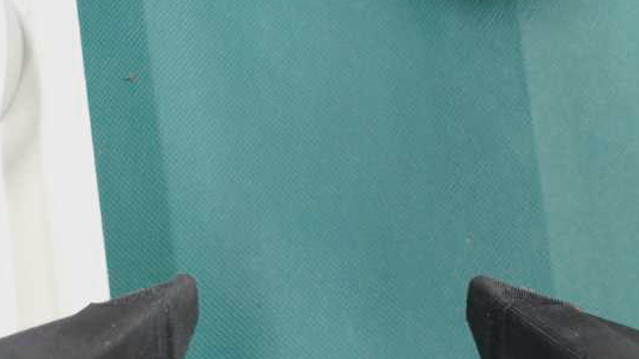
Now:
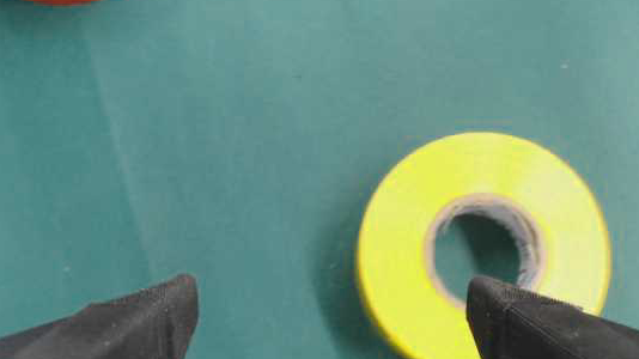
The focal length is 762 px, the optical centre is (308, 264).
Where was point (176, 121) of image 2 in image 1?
[598, 118]
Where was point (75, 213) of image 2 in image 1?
[482, 190]
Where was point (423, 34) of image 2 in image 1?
out of view
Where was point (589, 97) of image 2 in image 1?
out of view
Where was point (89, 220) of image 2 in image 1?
[494, 200]
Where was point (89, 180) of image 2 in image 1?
[500, 159]
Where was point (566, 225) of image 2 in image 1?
out of view
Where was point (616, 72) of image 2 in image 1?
out of view
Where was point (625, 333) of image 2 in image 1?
on the gripper
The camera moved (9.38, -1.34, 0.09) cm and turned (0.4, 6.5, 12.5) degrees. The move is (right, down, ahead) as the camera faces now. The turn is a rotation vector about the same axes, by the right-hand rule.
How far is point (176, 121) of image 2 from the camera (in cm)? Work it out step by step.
Match in image 1: (598, 118)
Lens distortion: small
Corrected for the turn = (598, 118) rotated by (-0.4, -6.5, -12.5) degrees = (467, 80)
Disparity in x = 467 - 176 = 291 px
Pixels from centre = 467 - 308 = 159 px
Depth = (focal length · move right - pixels from centre · move ahead) / disparity = (762 · 9.38 - 159 · 0.09) / 291 = (7147.56 - 14.31) / 291 = 7133.25 / 291 = 24.5 cm
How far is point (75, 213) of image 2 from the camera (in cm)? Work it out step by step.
Match in image 1: (482, 190)
Lens distortion: small
Corrected for the turn = (482, 190) rotated by (-0.4, -6.5, -12.5) degrees = (375, 171)
Disparity in x = 375 - 75 = 300 px
Pixels from centre = 375 - 308 = 67 px
Depth = (focal length · move right - pixels from centre · move ahead) / disparity = (762 · 9.38 - 67 · 0.09) / 300 = (7147.56 - 6.03) / 300 = 7141.53 / 300 = 23.8 cm
